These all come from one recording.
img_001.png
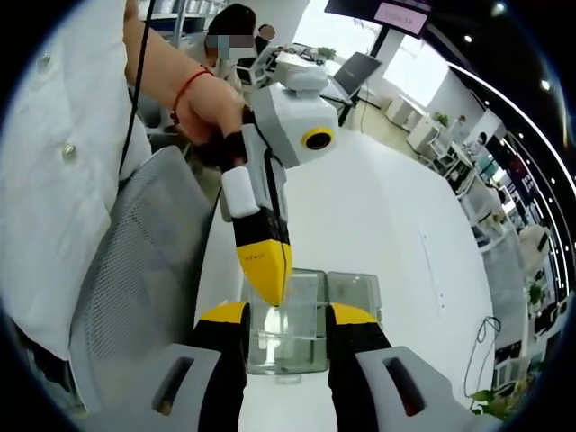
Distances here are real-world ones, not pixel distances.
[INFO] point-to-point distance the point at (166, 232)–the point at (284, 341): 242 mm.
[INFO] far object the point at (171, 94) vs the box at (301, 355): The box at (301, 355).
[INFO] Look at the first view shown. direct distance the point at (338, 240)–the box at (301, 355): 239 mm.
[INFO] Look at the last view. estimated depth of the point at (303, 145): 154 mm.
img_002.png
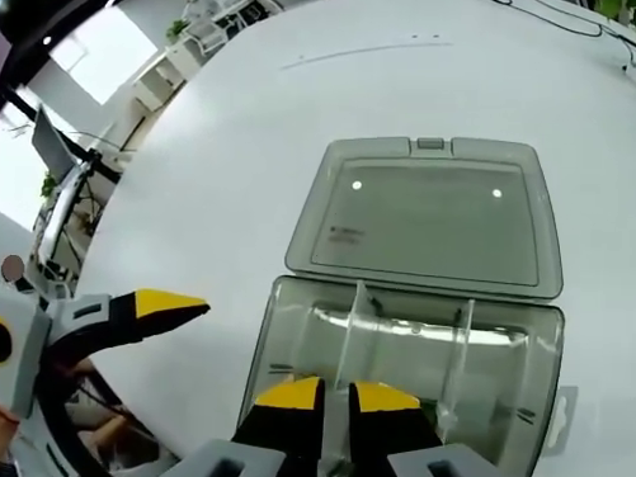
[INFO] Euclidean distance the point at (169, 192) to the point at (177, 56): 3714 mm.
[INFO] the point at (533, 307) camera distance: 94 mm.
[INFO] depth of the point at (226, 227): 265 mm.
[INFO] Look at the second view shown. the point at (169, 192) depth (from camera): 363 mm.
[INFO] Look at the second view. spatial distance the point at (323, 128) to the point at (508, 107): 199 mm.
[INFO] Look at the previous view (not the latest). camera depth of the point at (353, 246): 391 mm.
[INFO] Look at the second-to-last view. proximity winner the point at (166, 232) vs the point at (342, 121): The point at (166, 232).
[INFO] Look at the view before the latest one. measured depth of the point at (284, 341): 252 mm.
